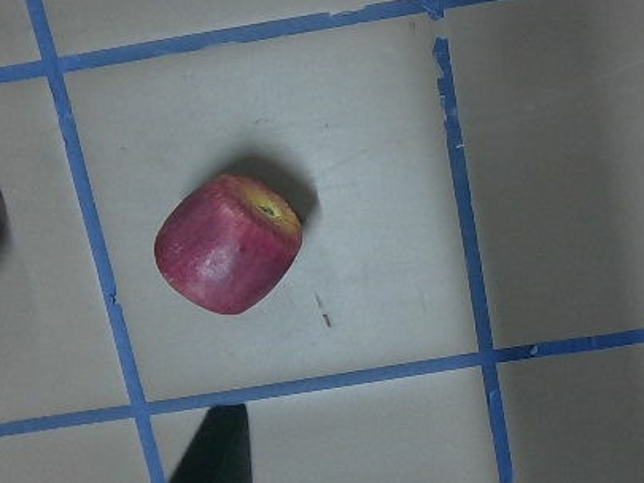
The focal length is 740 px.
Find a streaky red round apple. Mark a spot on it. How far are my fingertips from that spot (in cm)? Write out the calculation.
Where the fingertips would meet: at (469, 415), depth ≈ 16.0 cm
Streaky red round apple: at (226, 245), depth ≈ 42.9 cm
Ahead = object depth - fingertip depth = 42.9 - 16.0 = 26.9 cm
Right of the fingertips ≈ -12.2 cm
Down from the fingertips ≈ -0.2 cm
Straight-line distance = sqrt(ahead^2 + right^2 + down^2) = sqrt(26.9^2 + (-12.2)^2 + (-0.2)^2) = 29.5 cm
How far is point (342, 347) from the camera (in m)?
0.497
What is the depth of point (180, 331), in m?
0.496
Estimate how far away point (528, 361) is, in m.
0.499
